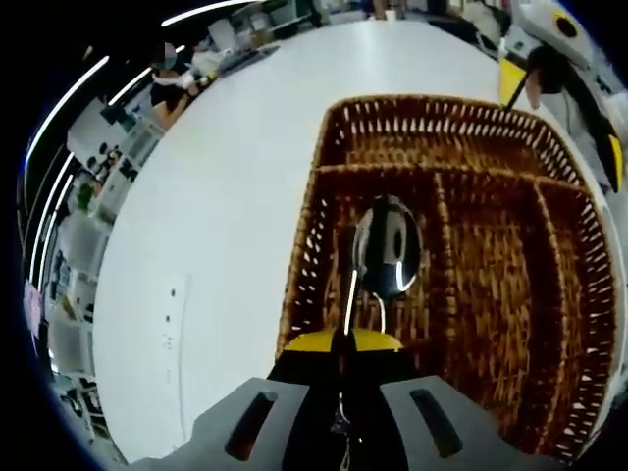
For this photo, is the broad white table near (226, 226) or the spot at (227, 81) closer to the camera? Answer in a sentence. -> That's the broad white table near (226, 226).
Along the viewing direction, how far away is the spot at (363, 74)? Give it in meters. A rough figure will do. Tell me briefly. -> Roughly 0.28 m.
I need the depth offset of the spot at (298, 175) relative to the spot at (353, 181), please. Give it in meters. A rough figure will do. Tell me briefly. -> About 0.07 m.
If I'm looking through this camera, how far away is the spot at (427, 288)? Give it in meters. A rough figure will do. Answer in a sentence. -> I'd estimate 0.12 m.
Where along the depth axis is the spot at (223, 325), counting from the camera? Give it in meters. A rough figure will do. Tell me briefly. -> Somewhere near 0.15 m.
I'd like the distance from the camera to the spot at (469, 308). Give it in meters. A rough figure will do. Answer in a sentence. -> I'd say 0.11 m.
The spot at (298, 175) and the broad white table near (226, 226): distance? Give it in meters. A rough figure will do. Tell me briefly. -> Looks like 0.09 m.
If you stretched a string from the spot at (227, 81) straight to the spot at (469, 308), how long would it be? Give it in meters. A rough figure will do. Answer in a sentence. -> My estimate is 0.94 m.
